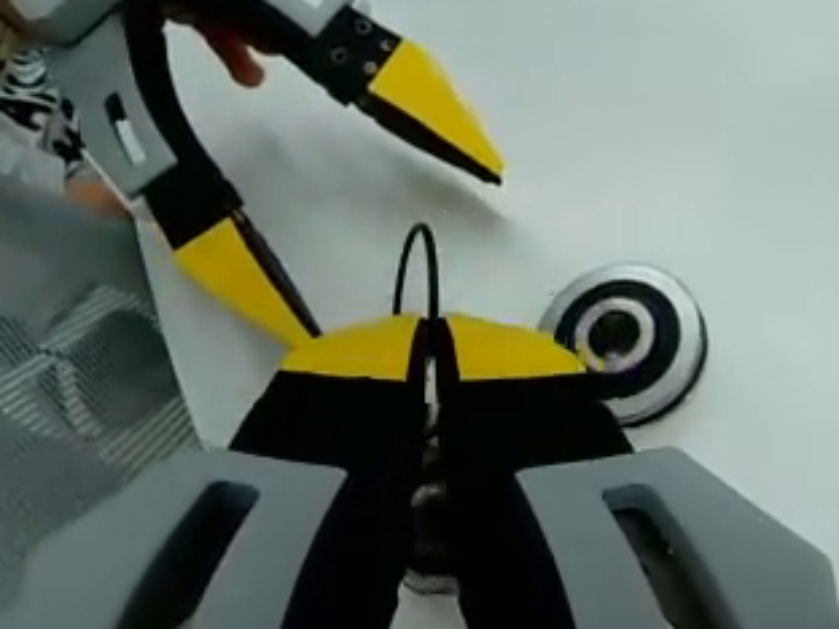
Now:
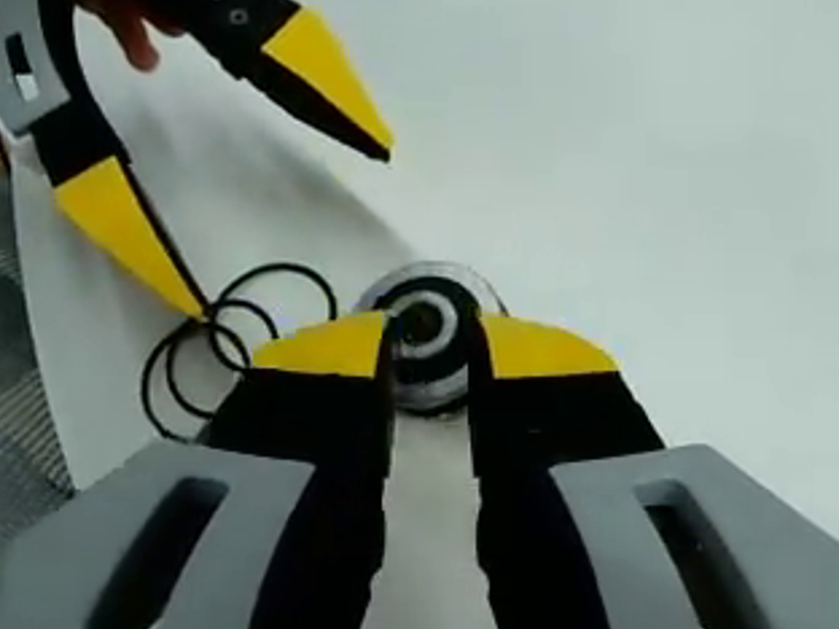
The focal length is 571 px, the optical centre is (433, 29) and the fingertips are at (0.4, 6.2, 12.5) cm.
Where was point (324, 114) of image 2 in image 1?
[437, 145]
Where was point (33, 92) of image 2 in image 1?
[139, 154]
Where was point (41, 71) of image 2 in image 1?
[144, 132]
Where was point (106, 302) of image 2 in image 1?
[234, 352]
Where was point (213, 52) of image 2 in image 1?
[319, 82]
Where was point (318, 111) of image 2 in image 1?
[432, 143]
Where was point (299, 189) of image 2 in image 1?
[427, 198]
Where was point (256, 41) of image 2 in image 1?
[361, 80]
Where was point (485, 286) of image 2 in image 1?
[677, 285]
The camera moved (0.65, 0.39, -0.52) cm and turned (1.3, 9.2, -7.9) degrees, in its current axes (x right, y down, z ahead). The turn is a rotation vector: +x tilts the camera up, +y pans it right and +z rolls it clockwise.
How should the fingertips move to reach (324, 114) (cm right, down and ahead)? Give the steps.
Same point in image 1: (437, 145)
Lens distortion: too large to triangulate
Estimated depth ≈ 16.0 cm
Right of the camera = (x − centre x) × depth / focal length = (324 − 433) × 16.0 / 571 = -3.1 cm
Down from the camera = (y − centre y) × depth / focal length = (114 − 29) × 16.0 / 571 = 2.4 cm
From the fingertips = (right, down, depth) − fingertips = (-3.1, 2.4, 16.0) − (0.4, 6.2, 12.5) = (-3.5, -3.8, 3.5) cm
Between the fingers? no
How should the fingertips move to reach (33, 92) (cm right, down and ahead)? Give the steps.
Same point in image 1: (139, 154)
Lens distortion: too large to triangulate
Estimated depth ≈ 13.2 cm
Right of the camera ≈ -11.3 cm
Down from the camera ≈ 1.8 cm
From the fingertips = (right, down, depth) − fingertips = (-11.3, 1.8, 13.2) − (0.4, 6.2, 12.5) = (-11.7, -4.4, 0.7) cm
Between the fingers? no
